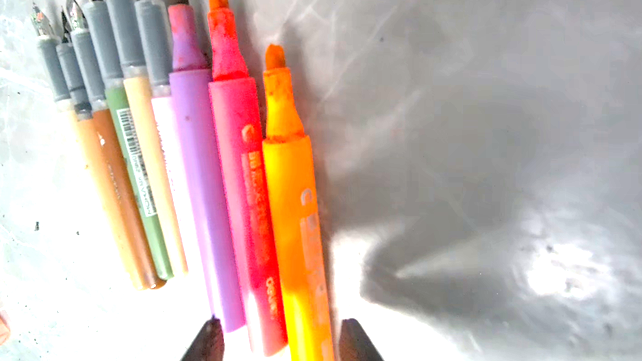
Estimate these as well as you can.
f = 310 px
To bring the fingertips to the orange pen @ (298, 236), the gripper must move 0.8 cm to the right, 2.4 cm up and 1.4 cm forward.
